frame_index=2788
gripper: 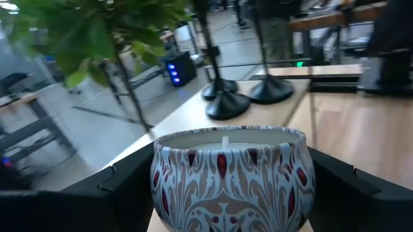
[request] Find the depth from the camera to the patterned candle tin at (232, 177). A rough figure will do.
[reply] roughly 6 cm
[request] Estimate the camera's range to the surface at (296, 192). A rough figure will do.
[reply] roughly 7 cm
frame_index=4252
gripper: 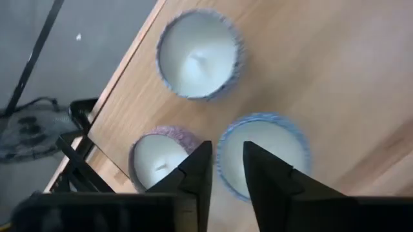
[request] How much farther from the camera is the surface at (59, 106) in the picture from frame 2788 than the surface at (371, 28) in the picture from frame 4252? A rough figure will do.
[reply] 452 cm
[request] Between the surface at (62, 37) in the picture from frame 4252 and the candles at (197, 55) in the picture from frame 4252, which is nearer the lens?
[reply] the candles at (197, 55) in the picture from frame 4252
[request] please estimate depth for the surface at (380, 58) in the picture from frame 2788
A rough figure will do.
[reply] roughly 46 cm
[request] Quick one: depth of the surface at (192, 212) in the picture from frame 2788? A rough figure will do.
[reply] roughly 6 cm
